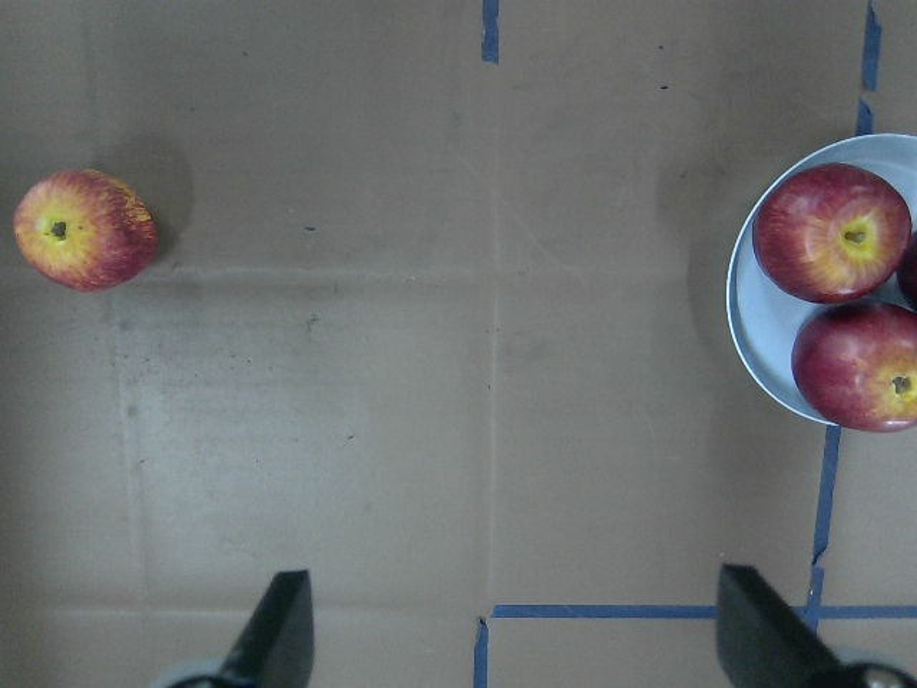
The three-part move needed to put the fingertips on the plate at [765, 316] is 18.3 cm right, 5.1 cm up and 27.2 cm forward.
The three-part move needed to put the fingertips on the apple at [83, 228] is 22.2 cm left, 10.3 cm up and 21.7 cm forward.
